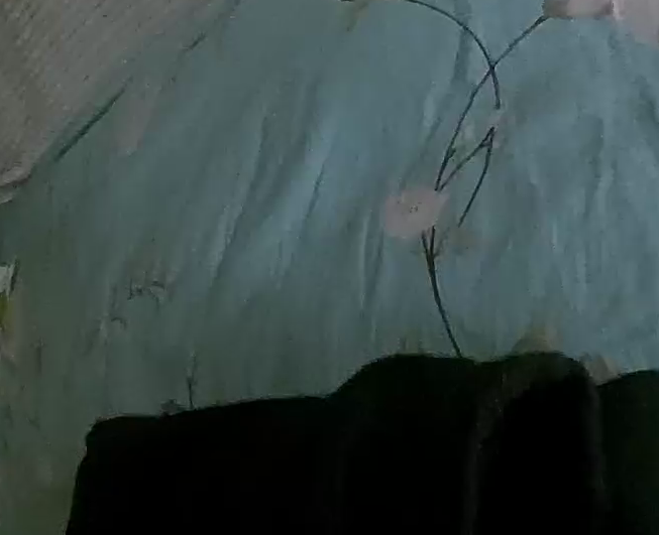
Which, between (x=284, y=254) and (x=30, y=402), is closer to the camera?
(x=284, y=254)

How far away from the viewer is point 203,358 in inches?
12.23

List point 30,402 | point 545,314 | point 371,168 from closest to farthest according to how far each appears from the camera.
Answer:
point 545,314
point 371,168
point 30,402

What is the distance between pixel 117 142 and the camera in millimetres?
461

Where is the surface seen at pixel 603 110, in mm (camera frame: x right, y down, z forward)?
(103, -65, 224)

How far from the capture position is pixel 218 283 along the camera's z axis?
32.5 centimetres

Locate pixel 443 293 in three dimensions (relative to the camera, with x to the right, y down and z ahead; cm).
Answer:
(4.2, 1.0, 22.9)

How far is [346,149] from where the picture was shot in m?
0.30

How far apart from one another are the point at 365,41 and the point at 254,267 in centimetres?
13.2

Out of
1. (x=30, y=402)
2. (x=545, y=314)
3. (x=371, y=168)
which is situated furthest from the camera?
(x=30, y=402)

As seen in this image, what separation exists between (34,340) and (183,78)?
0.21 metres

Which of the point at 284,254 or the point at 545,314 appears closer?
the point at 545,314

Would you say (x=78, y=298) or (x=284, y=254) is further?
(x=78, y=298)

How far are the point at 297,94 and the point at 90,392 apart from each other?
0.679 feet

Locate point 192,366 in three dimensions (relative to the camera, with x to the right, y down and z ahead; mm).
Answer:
(-72, 48, 315)

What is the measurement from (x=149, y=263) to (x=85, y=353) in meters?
0.07

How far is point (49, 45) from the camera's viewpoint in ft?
1.53

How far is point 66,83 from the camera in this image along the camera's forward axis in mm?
496

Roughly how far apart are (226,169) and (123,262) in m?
0.10

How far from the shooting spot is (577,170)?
21.8 cm

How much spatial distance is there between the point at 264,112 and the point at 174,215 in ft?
0.28

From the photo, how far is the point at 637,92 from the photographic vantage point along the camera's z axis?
0.717ft

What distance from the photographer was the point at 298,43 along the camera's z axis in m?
0.35
